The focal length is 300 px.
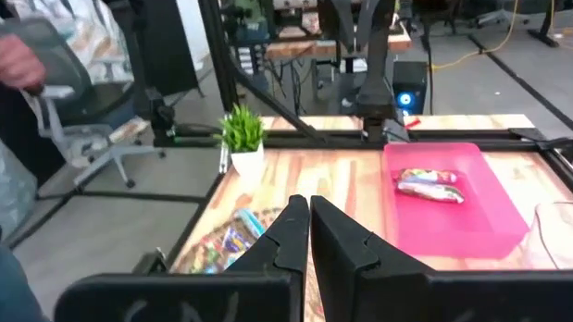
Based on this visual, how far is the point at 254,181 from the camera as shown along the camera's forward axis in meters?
0.71

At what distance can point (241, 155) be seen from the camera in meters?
0.69

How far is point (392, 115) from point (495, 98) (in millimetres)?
2583

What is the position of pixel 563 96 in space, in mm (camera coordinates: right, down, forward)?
(2370, -549, 2562)

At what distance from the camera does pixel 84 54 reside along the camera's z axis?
230.3cm

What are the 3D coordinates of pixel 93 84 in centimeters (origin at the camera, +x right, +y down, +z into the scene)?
(-139.5, -55.0, 214.7)

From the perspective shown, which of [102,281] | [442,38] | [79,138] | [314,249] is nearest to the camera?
[102,281]

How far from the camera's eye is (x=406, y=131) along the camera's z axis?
0.76 m

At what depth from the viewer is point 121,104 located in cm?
193.4

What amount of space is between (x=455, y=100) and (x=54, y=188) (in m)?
3.38

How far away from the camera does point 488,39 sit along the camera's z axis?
13.125 ft

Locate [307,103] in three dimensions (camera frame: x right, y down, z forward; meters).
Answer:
(0.186, -0.504, 2.628)

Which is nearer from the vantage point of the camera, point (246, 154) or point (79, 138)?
point (246, 154)

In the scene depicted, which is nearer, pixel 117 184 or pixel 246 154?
pixel 246 154

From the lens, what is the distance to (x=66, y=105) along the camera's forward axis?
189.2 cm

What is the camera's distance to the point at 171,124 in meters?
0.87

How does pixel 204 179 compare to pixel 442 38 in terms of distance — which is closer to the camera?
pixel 204 179

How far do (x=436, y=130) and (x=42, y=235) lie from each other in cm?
220.0

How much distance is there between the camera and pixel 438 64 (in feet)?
11.40

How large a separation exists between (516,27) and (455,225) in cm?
515.6

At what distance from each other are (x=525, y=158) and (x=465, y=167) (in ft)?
0.51

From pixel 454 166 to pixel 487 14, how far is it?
5.01 metres

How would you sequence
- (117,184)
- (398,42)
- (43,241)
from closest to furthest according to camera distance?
(398,42)
(43,241)
(117,184)
